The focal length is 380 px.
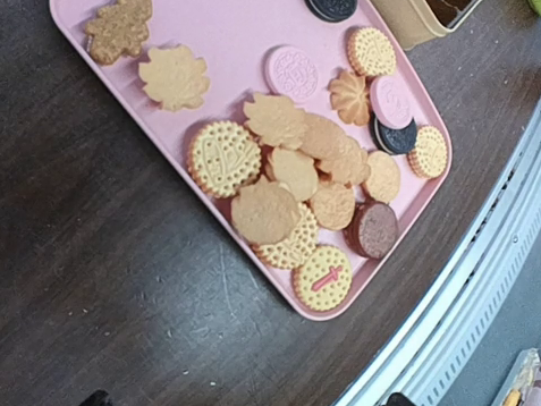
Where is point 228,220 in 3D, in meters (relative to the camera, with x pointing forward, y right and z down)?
(0.239, -0.026, 0.011)

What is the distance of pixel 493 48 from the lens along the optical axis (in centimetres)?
41.0

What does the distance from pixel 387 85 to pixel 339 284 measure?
6.26 inches

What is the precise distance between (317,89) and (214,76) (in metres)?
0.08

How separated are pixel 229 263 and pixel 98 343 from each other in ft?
0.33

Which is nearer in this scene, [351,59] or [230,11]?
[230,11]

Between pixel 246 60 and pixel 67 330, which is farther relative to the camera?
pixel 246 60

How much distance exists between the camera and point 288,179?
0.24 m

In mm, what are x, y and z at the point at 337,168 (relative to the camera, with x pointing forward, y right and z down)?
(261, 46, -24)

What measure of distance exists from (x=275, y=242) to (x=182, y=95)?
104mm

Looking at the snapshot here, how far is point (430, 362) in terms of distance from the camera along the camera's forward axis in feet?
1.13

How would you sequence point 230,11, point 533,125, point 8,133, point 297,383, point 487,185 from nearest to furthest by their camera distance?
point 8,133, point 230,11, point 297,383, point 487,185, point 533,125

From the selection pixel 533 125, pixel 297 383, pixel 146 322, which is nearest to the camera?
pixel 146 322

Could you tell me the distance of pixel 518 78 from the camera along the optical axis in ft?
1.44

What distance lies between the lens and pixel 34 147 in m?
0.19

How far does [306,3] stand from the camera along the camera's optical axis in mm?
272

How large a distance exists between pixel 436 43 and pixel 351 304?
27.5 cm

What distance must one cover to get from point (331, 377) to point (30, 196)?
0.26m

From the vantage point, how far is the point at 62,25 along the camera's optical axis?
0.18 metres

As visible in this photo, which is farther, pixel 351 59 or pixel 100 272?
pixel 351 59

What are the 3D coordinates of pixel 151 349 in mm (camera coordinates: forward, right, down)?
(223, -76, 94)

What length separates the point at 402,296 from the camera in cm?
32.3

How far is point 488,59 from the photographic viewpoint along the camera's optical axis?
401mm
